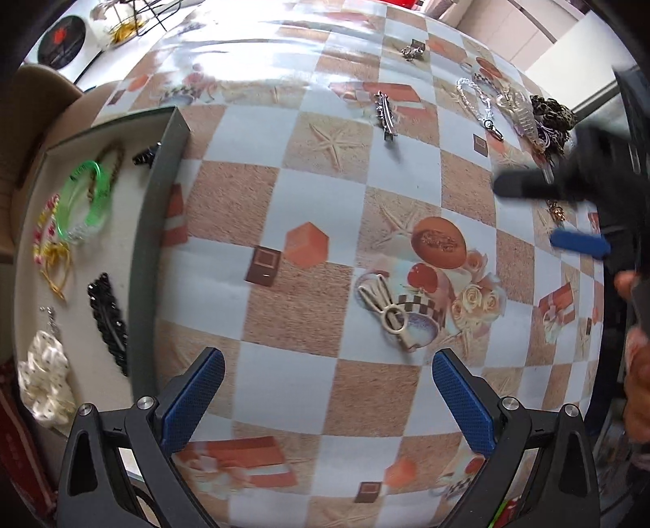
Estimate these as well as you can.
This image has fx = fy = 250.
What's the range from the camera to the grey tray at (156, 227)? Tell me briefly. Its depth is about 14.8 cm.
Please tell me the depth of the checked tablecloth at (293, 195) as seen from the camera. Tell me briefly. 17.4 cm or so.
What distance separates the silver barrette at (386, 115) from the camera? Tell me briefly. Looks like 18.8 cm.
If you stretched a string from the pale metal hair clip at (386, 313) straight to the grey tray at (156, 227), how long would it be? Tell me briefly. They're about 17.8 cm apart.
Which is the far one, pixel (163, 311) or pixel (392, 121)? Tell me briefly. Pixel (392, 121) is deeper.
